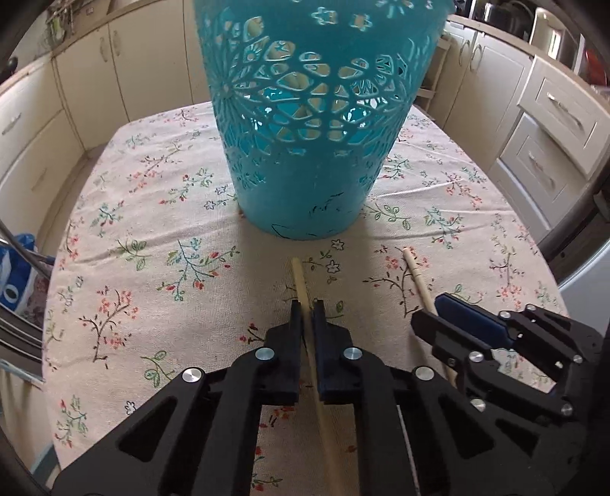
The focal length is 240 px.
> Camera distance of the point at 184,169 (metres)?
0.193 m
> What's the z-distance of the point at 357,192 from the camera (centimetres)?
13.4 cm
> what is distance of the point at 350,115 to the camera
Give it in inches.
3.2 in
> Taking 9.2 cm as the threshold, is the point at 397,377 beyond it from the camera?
no
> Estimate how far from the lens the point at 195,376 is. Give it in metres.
0.064 m
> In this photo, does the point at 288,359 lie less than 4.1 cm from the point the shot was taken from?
no
